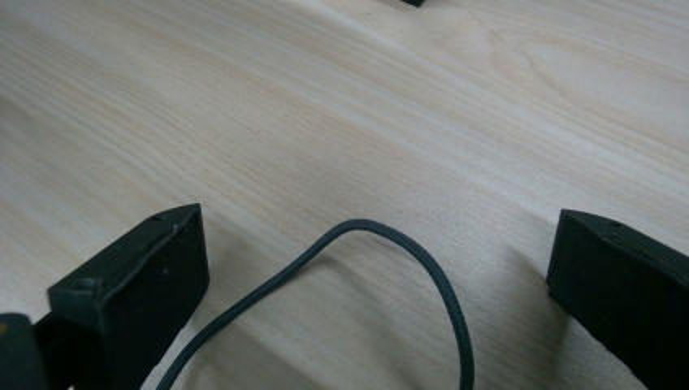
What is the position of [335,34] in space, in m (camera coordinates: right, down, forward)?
(-0.003, -0.065, 0.144)

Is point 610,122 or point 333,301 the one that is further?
point 610,122

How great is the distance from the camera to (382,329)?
0.094 meters

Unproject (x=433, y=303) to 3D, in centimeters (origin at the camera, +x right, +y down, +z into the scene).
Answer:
(2.5, 3.0, 9.7)

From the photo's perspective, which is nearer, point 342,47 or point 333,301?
point 333,301

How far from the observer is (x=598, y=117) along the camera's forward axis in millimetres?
126

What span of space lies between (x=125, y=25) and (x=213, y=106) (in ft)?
0.202

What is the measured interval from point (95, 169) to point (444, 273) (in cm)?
11.5

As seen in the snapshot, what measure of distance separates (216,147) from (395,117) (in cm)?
6.3

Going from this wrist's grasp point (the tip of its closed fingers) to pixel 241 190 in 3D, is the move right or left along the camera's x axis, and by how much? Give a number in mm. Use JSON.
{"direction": "left", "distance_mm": 41}

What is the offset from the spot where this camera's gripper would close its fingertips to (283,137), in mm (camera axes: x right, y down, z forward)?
(-30, -26, 9)

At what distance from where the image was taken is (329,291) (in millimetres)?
98

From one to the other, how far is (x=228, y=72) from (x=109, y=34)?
5.6 centimetres

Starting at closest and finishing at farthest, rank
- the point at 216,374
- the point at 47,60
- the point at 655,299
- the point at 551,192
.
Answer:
the point at 655,299, the point at 216,374, the point at 551,192, the point at 47,60

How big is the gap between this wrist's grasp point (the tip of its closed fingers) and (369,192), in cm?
0.7

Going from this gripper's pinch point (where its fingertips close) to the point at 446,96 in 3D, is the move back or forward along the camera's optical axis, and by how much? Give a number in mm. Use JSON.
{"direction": "forward", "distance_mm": 18}

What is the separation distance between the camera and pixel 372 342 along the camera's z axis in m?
0.093

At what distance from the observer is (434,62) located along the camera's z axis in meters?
0.138

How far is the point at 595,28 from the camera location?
0.483 ft

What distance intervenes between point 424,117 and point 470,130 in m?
0.016

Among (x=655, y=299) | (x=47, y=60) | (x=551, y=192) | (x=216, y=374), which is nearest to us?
(x=655, y=299)

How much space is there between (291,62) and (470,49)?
72mm

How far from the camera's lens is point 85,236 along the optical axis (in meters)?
0.105

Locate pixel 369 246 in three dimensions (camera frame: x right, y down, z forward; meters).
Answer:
(0.008, 0.015, 0.105)

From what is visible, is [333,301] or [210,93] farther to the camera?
[210,93]

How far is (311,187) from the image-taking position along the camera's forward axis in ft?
0.370

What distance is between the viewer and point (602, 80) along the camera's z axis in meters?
0.134
